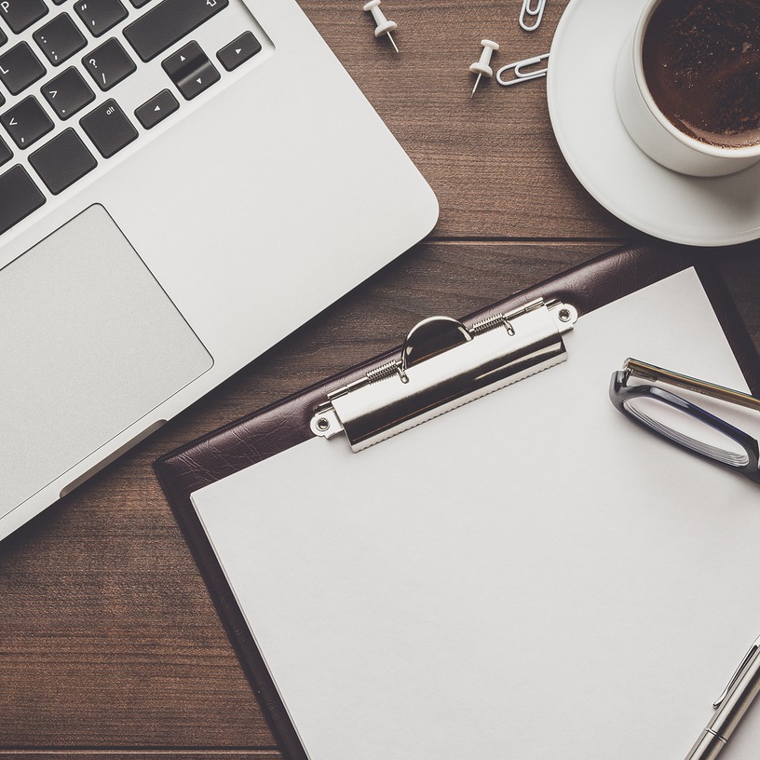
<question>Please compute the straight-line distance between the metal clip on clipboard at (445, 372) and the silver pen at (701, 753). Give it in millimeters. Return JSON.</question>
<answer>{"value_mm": 176}</answer>
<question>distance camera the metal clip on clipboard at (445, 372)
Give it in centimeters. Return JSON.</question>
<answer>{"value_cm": 37.9}</answer>
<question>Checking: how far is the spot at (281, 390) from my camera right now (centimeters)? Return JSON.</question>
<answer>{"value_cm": 39.8}</answer>
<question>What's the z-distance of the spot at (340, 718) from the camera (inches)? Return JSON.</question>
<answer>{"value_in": 15.2}</answer>
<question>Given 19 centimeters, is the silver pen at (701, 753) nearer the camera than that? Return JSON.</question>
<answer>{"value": false}</answer>
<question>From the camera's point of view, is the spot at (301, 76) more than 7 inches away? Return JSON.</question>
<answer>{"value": true}</answer>
